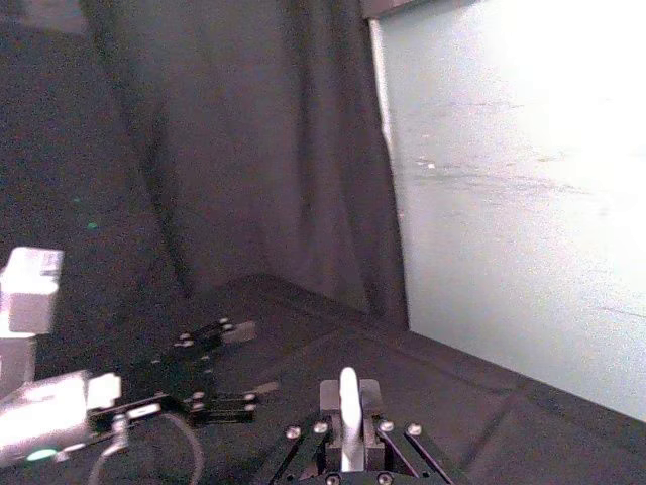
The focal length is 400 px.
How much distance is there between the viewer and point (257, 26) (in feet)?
2.35

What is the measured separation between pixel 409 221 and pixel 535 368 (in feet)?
1.27

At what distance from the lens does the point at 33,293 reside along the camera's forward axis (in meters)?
0.23

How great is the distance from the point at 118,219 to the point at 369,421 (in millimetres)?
679

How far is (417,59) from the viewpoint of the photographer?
745 mm

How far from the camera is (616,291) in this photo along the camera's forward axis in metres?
0.62

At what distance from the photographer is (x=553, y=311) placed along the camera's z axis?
2.317 feet

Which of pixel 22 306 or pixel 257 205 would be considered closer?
pixel 22 306

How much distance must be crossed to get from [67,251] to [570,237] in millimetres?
834

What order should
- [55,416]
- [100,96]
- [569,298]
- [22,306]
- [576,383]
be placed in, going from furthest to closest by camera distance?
[576,383], [569,298], [100,96], [55,416], [22,306]

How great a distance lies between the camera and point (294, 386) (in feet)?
1.64

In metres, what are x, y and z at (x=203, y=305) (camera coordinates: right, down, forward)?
(-0.225, 0.119, 0.752)

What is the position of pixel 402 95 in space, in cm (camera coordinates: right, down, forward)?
(16.1, -29.7, 79.8)

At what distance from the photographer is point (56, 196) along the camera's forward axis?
0.63m

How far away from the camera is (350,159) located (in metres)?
0.85

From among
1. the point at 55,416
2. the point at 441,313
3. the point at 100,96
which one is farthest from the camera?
the point at 441,313

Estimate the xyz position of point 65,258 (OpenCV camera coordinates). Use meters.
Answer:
(-0.432, 0.026, 0.662)

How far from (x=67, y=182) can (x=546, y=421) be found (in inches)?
28.82

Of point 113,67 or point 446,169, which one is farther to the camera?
point 446,169

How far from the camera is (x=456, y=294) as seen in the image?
854mm

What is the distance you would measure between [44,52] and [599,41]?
2.579 ft

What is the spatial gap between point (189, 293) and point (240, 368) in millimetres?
302

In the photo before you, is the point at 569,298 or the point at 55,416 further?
the point at 569,298
